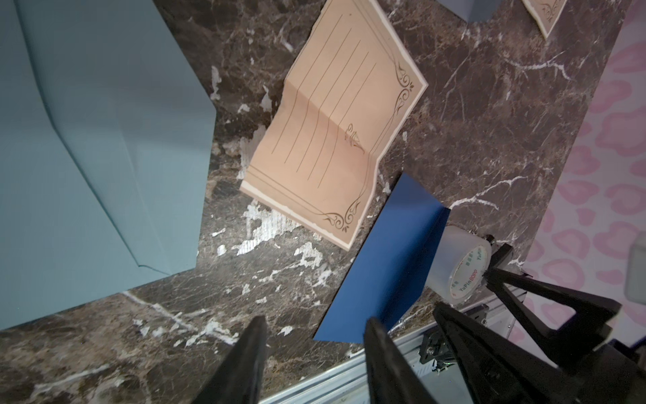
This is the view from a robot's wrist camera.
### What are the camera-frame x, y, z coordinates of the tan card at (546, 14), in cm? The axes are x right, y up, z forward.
(29.3, 22.2, 28.6)

